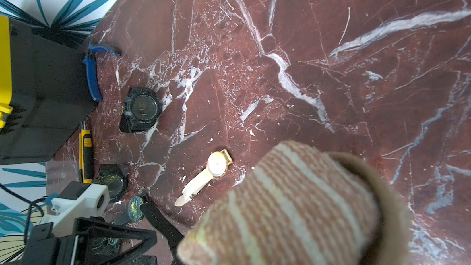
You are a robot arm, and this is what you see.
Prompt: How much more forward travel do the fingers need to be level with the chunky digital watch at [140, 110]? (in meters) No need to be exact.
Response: Roughly 0.23m.

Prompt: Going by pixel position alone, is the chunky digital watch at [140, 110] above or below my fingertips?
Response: The chunky digital watch at [140, 110] appears above the fingertips in the picture.

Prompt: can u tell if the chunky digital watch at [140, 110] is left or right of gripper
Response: Left, judging by the image.

